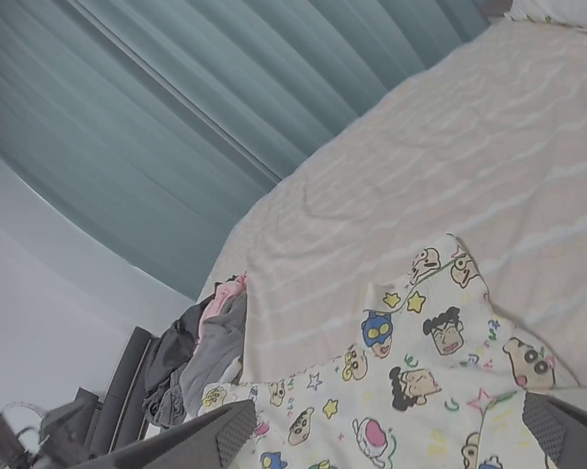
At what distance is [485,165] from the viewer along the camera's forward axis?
1.109 feet

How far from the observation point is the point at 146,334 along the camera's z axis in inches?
91.81

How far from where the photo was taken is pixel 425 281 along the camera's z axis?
0.300 m

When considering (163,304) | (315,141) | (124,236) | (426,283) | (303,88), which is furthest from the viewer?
(163,304)

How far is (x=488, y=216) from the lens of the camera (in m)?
0.282

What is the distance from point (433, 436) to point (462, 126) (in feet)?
1.645

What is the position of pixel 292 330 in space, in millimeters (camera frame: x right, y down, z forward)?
(-6, 165, 488)

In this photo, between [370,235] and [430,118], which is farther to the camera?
[430,118]

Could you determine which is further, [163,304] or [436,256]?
[163,304]

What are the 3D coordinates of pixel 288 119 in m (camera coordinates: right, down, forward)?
(-0.045, -0.582, 1.444)

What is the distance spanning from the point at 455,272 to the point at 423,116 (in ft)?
1.628

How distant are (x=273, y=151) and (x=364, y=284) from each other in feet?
4.310

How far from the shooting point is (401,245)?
382 millimetres

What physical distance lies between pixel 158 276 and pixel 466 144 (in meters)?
2.696

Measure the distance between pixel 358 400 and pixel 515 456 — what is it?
180 mm

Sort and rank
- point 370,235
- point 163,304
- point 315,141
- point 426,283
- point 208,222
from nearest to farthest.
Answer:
point 426,283 → point 370,235 → point 315,141 → point 208,222 → point 163,304

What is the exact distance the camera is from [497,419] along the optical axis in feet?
0.459

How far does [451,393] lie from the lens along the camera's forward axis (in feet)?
0.625

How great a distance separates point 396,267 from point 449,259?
0.085m

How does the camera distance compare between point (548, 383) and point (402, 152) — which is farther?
point (402, 152)

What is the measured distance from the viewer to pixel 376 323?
1.001 ft

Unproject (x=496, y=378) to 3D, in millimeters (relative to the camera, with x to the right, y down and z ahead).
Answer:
(144, 107, 157)

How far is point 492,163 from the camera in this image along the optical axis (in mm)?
329
